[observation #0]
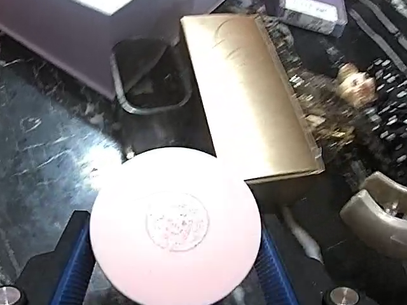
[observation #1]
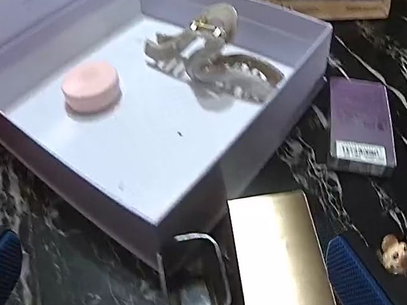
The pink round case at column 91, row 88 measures 5 centimeters across.
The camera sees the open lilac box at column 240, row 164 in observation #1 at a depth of 24 centimeters.
